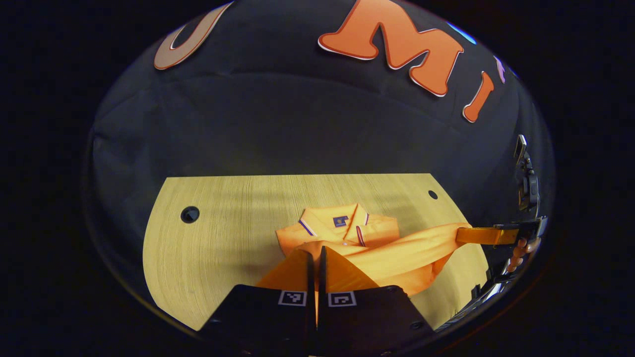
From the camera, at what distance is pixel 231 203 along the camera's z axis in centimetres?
36.0

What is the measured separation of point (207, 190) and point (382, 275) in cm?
45.8

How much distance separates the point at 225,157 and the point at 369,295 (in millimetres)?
429

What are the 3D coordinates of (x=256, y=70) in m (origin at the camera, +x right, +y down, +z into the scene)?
(-0.115, -0.244, 0.213)

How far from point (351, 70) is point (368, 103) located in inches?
4.08

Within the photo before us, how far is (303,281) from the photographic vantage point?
0.085 meters

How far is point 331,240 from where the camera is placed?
33.0 cm

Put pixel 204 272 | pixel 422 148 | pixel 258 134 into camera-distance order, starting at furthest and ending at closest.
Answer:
pixel 422 148 > pixel 258 134 > pixel 204 272

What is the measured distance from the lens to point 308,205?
1.333ft

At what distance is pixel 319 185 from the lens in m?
0.466

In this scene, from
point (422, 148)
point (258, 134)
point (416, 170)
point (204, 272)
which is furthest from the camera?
point (416, 170)

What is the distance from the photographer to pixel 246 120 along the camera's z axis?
11.75 inches

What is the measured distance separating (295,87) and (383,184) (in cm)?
44.7

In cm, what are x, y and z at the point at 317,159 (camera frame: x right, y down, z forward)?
(0.2, -7.6, 44.0)

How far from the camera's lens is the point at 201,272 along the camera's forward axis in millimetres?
205

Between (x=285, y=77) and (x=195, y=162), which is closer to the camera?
(x=285, y=77)

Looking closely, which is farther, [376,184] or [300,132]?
[376,184]

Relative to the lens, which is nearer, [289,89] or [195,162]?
[289,89]

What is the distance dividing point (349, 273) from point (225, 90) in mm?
376

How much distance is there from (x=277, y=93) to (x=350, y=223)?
1.229 ft

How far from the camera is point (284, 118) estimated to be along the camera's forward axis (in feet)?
1.044

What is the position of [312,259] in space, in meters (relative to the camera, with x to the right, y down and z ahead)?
(-0.003, 0.072, 0.120)

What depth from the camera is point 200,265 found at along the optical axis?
21.7cm
